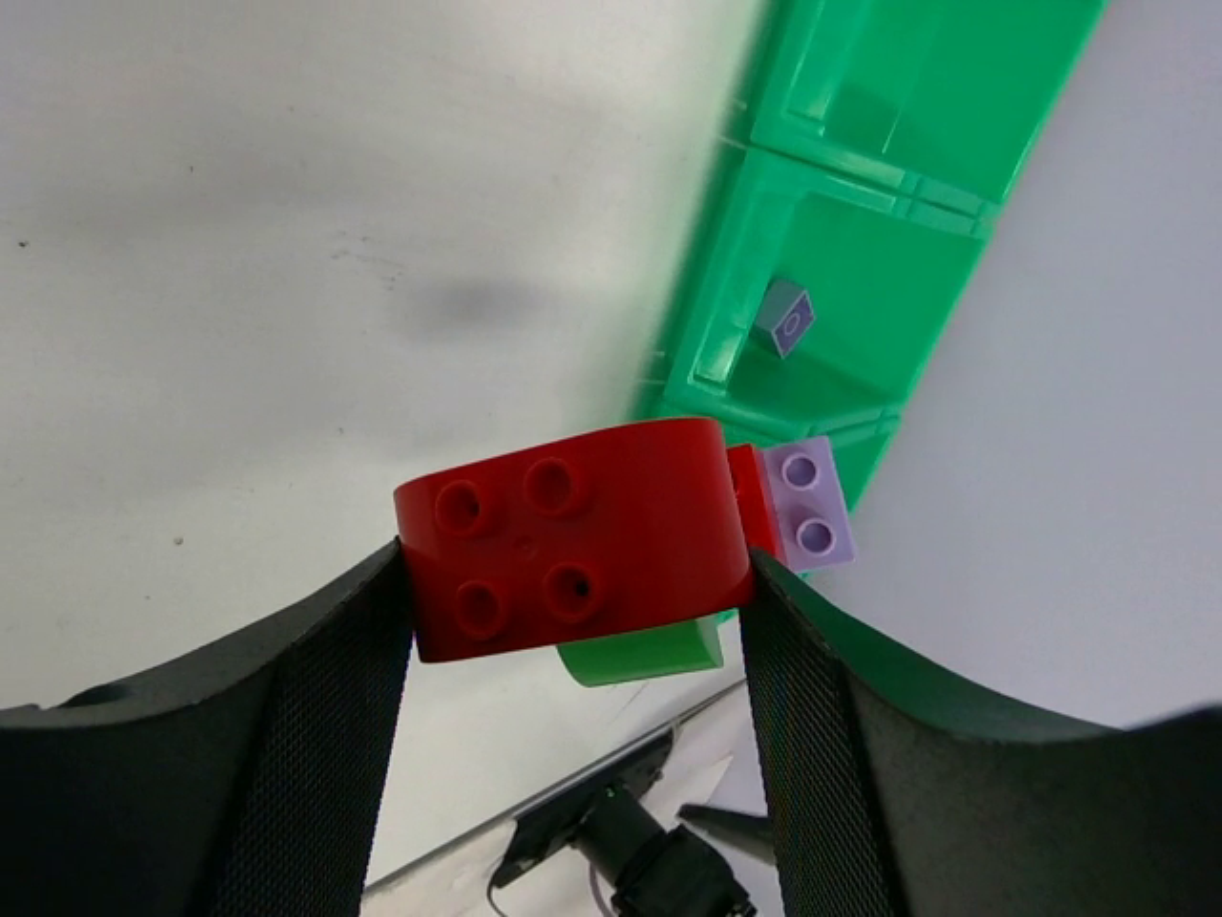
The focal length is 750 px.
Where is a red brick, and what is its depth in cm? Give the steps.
Position in the image: (573, 541)
Edge pixels: (410, 570), (736, 508)
Span in the image = √((736 − 410)² + (570 − 508)²) = 332 px
Physical span ≈ 5.6 cm
Depth = focal length × physical span / span in the image = 750 × 5.6 / 332 = 12.7 cm
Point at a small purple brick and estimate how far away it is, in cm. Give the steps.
Position in the image: (781, 318)
Edge pixels: (771, 343), (799, 287)
Span in the image = √((799 − 771)² + (343 − 287)²) = 63 px
Physical span ≈ 3.5 cm
Depth = focal length × physical span / span in the image = 750 × 3.5 / 63 = 41.7 cm
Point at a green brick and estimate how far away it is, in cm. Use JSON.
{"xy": [650, 654], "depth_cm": 15.5}
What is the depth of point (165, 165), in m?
0.192
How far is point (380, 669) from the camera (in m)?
0.121
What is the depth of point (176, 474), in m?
0.236
